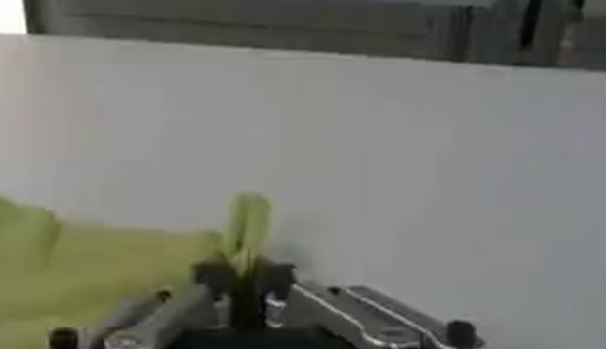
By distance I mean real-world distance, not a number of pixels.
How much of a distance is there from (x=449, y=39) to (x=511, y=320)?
1.052 metres

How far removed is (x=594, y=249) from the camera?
10.20 inches

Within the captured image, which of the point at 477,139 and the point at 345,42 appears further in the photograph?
the point at 345,42

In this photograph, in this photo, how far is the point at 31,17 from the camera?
4.271 feet

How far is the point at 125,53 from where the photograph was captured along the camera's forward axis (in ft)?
1.347

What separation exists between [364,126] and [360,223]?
86mm

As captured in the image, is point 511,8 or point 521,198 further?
point 511,8

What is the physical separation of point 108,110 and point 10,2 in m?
1.471

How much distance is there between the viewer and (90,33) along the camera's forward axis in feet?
4.308

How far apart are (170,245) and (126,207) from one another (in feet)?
0.121

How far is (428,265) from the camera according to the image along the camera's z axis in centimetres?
24.5

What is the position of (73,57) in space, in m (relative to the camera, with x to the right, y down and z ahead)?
(-0.160, -0.081, 0.402)

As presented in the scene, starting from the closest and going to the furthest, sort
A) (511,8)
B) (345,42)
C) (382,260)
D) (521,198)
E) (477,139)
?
(382,260) → (521,198) → (477,139) → (511,8) → (345,42)

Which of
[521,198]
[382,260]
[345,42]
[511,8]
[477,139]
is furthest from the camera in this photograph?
[345,42]

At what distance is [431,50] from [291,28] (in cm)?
28.3

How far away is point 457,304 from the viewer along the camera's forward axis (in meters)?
0.228

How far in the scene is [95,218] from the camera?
10.13 inches

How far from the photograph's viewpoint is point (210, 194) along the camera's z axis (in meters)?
0.276

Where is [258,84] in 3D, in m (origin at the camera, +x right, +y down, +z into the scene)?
(-0.029, -0.056, 0.374)

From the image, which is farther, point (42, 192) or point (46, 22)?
point (46, 22)

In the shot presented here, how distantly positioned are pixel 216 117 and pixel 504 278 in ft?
0.567

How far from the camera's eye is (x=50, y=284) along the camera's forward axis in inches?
8.74

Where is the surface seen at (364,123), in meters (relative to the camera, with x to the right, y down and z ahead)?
(0.032, -0.028, 0.338)
